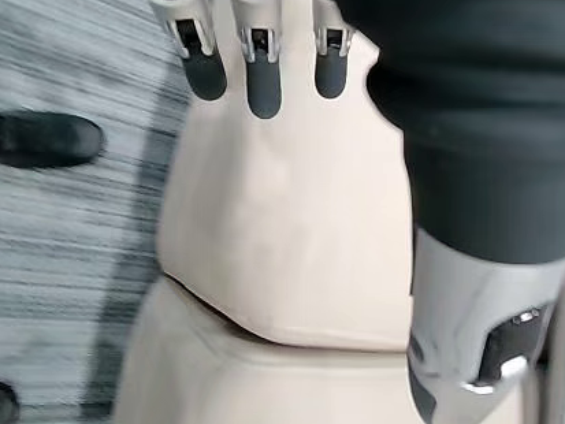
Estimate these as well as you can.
Q: Find the difference in distance from the camera, pixel (218,276) versus pixel (423,212).
a. 28.5 cm b. 14.6 cm
A: a
Q: How far into the scene is pixel (18,404), counting from the camera?
a. 31.9 cm b. 55.2 cm
A: b
Q: whether pixel (516,364) is farther from the viewer than pixel (261,323)
a. No b. Yes
A: a
Q: More than 8.5 cm between the camera and pixel (487,235)?
a. No b. Yes
A: a
